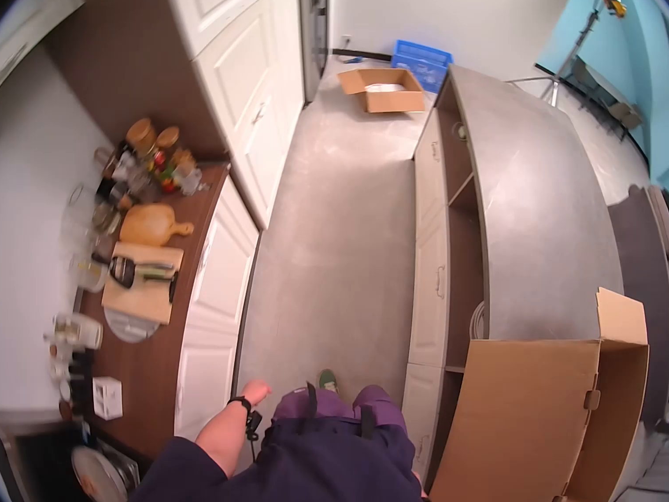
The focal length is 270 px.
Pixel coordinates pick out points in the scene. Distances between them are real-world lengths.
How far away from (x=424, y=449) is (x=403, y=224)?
1.371m

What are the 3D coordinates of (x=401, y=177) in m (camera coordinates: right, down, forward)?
(0.478, -0.531, 1.870)

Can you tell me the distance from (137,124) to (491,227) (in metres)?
1.187

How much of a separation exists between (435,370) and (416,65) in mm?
2608

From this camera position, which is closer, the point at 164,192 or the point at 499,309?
the point at 499,309

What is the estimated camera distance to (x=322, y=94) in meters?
2.160

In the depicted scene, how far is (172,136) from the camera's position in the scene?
70.1 cm

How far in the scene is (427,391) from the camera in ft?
3.248

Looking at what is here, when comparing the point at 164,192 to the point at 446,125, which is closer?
the point at 164,192

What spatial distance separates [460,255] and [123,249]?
4.338 feet

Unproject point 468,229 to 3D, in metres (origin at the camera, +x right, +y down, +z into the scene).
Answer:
(0.582, -0.096, 1.078)

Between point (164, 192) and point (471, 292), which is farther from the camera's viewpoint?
point (471, 292)

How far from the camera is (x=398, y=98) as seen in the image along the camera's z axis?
197.2cm

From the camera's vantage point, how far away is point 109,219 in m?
0.793

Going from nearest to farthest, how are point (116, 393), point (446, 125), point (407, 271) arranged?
1. point (116, 393)
2. point (446, 125)
3. point (407, 271)

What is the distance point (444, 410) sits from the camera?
0.842m

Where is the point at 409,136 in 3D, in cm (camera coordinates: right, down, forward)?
(59.5, -91.8, 196.9)

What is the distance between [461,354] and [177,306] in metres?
1.019

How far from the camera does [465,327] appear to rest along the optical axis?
92.9cm

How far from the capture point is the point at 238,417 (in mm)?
500

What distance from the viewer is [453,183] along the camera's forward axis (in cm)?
119.9

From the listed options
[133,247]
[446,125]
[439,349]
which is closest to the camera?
[133,247]

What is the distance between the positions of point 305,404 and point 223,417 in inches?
8.76
